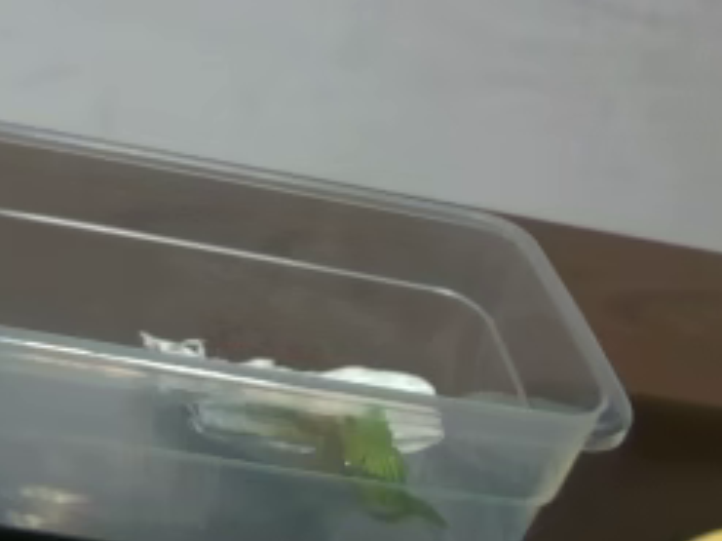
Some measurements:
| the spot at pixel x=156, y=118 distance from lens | 0.583 m |
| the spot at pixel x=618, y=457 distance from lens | 0.428 m |
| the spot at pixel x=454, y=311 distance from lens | 0.372 m |
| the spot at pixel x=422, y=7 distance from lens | 0.572 m |
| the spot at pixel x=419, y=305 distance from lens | 0.377 m |
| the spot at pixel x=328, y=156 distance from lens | 0.610 m |
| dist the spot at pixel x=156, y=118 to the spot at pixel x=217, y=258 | 0.252 m |
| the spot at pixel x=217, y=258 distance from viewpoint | 0.359 m |
